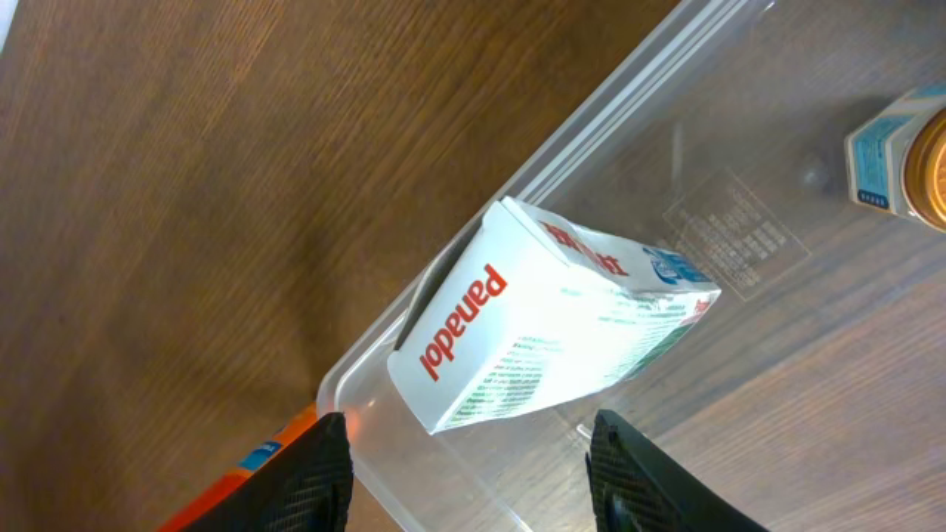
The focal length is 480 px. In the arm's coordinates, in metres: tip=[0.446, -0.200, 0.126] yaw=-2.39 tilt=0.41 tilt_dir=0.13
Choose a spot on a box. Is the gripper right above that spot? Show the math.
Box: at (553, 303)
Where the gripper would land: (489, 406)
Offset right in the image ~ 0.013 m
Offset up in the image ~ 0.026 m
Image right, in the arm's axes = (cos(yaw), sin(yaw)) = (cos(-2.39), sin(-2.39)) = (-0.731, -0.683)
Image up, in the arm's axes = (-sin(yaw), cos(yaw)) = (0.683, -0.731)
Move = offset right * image right + offset up * image up = 0.013 * (-0.731, -0.683) + 0.026 * (0.683, -0.731) = (0.008, -0.028) m
Target = tip + move = (0.446, -0.200) + (0.008, -0.028) = (0.454, -0.228) m
Length of the move = sqrt(0.008**2 + (-0.028)**2) = 0.029 m
Lined up (within 0.02 m)? 0.029 >= 0.02, so no
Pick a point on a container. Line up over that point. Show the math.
Container: at (691, 164)
Where the gripper would land: (489, 406)
Offset right in the image ~ 0.046 m
Offset up in the image ~ 0.053 m
Image right, in the arm's axes = (cos(yaw), sin(yaw)) = (cos(-2.39), sin(-2.39)) = (-0.731, -0.683)
Image up, in the arm's axes = (-sin(yaw), cos(yaw)) = (0.683, -0.731)
Move = offset right * image right + offset up * image up = 0.046 * (-0.731, -0.683) + 0.053 * (0.683, -0.731) = (0.003, -0.070) m
Target = tip + move = (0.446, -0.200) + (0.003, -0.070) = (0.449, -0.270) m
Length of the move = sqrt(0.003**2 + (-0.070)**2) = 0.070 m
Lined up already (within 0.02 m)? 0.070 >= 0.02, so no
